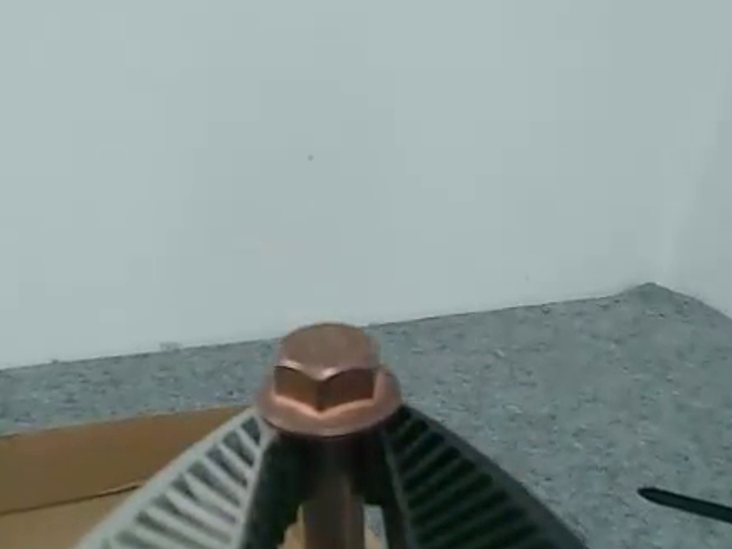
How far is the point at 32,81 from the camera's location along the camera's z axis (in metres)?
0.469

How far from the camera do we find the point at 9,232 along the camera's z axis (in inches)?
19.74

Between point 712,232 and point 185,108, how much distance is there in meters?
0.529

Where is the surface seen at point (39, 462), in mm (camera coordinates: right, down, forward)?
(-166, 96, 391)

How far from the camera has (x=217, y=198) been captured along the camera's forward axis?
55.0cm

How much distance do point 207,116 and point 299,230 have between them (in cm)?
11.4

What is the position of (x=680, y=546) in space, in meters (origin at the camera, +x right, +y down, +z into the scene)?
(0.177, 0.153, 0.419)

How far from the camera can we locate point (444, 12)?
562 millimetres

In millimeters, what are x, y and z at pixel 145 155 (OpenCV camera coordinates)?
(-148, -80, 516)

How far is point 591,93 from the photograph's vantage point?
649 mm

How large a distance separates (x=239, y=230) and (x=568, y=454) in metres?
0.283

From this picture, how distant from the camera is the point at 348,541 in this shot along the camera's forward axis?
12.5 centimetres

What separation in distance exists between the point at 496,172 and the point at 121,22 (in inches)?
12.52

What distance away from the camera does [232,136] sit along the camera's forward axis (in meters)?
0.535

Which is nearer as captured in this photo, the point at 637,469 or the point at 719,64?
the point at 637,469

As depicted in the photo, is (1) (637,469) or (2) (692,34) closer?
(1) (637,469)

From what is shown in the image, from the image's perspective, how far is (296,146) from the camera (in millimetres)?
558

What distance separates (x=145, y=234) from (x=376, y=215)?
18.1 cm

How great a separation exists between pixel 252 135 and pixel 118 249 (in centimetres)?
12.3

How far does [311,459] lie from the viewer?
0.112m
